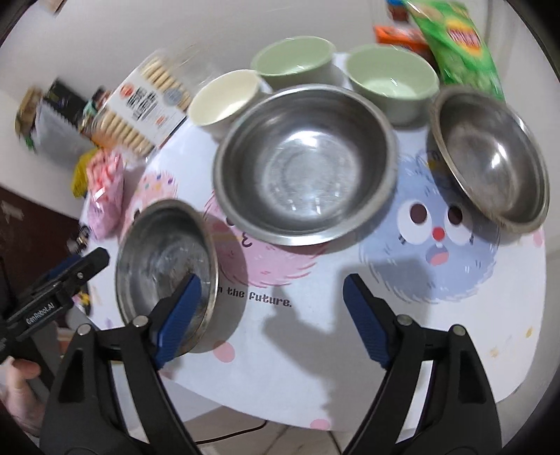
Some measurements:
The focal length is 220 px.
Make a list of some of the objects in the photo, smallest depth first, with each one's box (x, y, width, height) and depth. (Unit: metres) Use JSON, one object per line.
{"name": "light green bowl", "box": [346, 44, 93, 82], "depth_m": 0.213}
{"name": "stainless steel bowl", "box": [214, 85, 183, 161], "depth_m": 0.236}
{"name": "stainless steel bowl", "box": [115, 200, 103, 155], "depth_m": 0.265}
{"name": "light green bowl", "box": [251, 36, 85, 54], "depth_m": 0.277}
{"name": "pink plastic bag", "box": [86, 149, 38, 91], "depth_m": 0.293}
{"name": "cookie package", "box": [92, 51, 99, 108], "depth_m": 0.302}
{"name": "cream bowl", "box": [188, 69, 74, 72], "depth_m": 0.303}

